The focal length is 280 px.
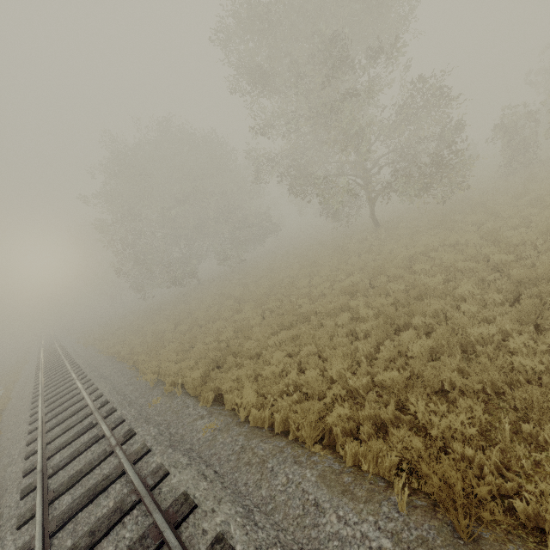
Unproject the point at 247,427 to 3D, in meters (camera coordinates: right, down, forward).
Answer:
(-0.59, 3.33, 6.01)

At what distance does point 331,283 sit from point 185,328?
29.6 feet

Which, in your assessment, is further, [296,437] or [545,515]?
[296,437]

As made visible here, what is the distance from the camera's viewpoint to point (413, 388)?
5.21m

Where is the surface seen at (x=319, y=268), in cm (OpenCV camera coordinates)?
(269, -39, 1673)

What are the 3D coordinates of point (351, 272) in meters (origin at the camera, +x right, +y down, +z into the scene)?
(3.88, -0.11, 13.87)

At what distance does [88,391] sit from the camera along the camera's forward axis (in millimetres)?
11828

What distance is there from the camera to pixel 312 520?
3.61 m

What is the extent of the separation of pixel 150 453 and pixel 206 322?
33.5ft

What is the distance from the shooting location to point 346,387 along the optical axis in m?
6.16

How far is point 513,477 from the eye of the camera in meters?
3.49

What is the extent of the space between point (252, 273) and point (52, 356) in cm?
2130

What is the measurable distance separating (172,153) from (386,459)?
3084cm

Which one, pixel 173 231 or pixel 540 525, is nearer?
pixel 540 525

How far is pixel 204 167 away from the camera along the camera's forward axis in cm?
2872

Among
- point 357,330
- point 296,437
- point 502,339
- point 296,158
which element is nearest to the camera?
point 296,437

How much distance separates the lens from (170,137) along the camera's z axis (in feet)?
89.8

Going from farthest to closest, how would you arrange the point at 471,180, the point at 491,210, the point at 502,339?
the point at 471,180, the point at 491,210, the point at 502,339

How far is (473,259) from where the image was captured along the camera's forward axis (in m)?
9.34

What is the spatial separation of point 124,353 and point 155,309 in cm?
1398

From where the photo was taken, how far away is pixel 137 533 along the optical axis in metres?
4.36

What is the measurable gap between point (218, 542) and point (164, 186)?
106ft

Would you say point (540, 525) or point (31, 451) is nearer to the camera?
point (540, 525)
